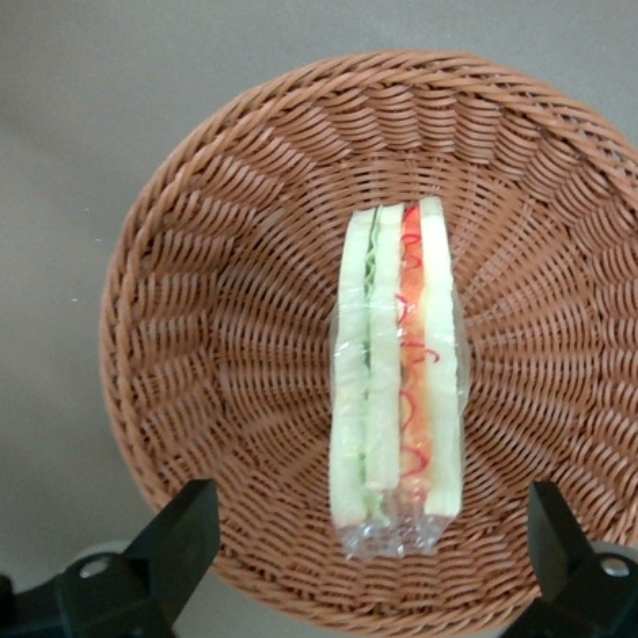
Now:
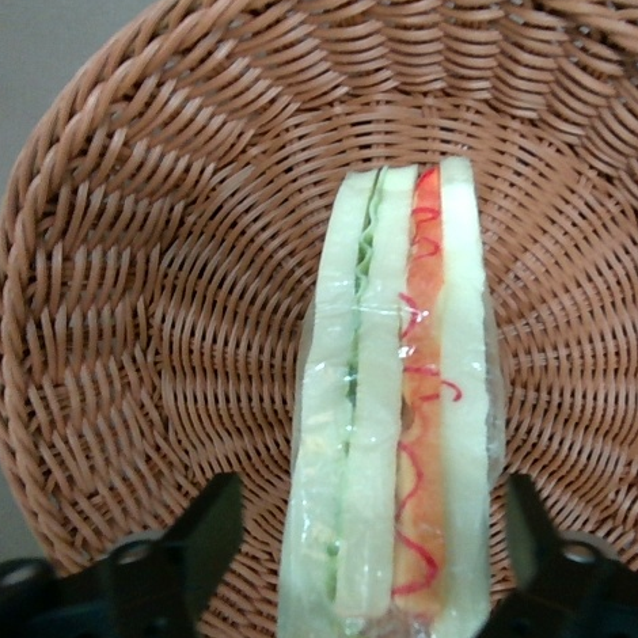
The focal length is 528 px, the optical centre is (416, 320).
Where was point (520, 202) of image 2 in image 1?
[480, 225]
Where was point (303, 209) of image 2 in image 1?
[322, 238]
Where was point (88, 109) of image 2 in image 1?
[177, 181]
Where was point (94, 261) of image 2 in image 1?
[174, 284]
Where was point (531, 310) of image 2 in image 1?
[493, 303]
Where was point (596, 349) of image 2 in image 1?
[543, 330]
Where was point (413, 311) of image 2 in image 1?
[405, 305]
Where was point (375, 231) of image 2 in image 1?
[376, 253]
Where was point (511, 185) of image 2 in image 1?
[472, 213]
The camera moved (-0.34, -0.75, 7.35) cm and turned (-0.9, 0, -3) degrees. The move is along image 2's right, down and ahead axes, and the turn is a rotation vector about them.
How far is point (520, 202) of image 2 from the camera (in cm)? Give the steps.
Match in image 1: (480, 225)
Lens distortion: small
Without the rotation = (480, 225) rotated by (0.9, 0, 3) degrees = (485, 220)
Parallax in x = 485 - 520 = -35 px
Pixels from centre = 485 - 416 = 69 px
Depth = (focal length · move right - pixels from centre · move ahead) / parallax = (528 · (-0.34) - 69 · 7.35) / (-35) = (-179.52 - 507.15) / (-35) = -686.67 / (-35) = 19.6 cm
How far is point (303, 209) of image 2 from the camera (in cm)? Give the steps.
Match in image 1: (322, 238)
Lens distortion: small
Without the rotation = (322, 238) rotated by (0.9, 0, 3) degrees = (326, 225)
Parallax in x = 326 - 303 = 23 px
Pixels from centre = 326 - 416 = -90 px
Depth = (focal length · move right - pixels from centre · move ahead) / parallax = (528 · (-0.34) - (-90) · 7.35) / 23 = (-179.52 - (-661.5)) / 23 = 481.98 / 23 = 21.0 cm
